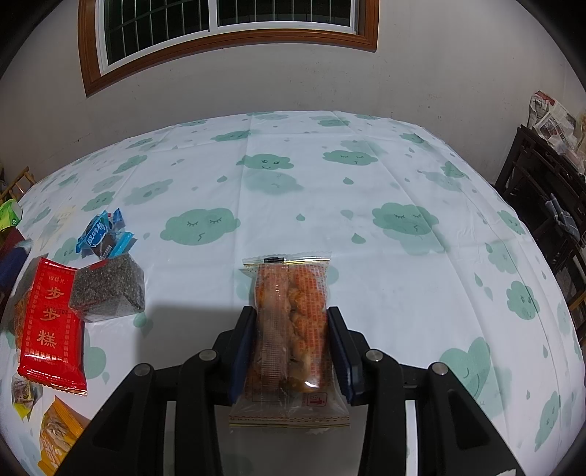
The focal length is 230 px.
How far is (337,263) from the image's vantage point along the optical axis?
15.4cm

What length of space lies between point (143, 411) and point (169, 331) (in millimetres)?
83

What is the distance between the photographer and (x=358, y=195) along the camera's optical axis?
0.206 metres

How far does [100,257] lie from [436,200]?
337 mm

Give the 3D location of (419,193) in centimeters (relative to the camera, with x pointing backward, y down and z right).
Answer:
(-21.5, -6.7, 14.7)

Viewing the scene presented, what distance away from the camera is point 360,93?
876 millimetres

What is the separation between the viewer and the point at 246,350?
0.086 m

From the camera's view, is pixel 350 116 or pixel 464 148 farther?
pixel 464 148

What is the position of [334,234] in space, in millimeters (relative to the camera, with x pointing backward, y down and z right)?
(-171, -15, 36)

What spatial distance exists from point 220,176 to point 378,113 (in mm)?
1120

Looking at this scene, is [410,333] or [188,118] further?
[188,118]

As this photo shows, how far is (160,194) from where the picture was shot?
0.214m

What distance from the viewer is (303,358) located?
0.091 meters

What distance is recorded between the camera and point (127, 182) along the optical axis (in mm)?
240

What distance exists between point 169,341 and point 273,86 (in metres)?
1.106

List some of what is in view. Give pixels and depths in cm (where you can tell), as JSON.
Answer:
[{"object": "grey seed bar", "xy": [106, 289], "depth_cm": 10.7}, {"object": "red packet", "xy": [51, 322]}, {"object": "cloud-print tablecloth", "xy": [366, 227], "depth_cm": 17.7}]

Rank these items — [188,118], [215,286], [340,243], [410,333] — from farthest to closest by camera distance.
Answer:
[188,118] > [340,243] > [215,286] > [410,333]

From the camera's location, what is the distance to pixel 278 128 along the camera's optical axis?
331mm
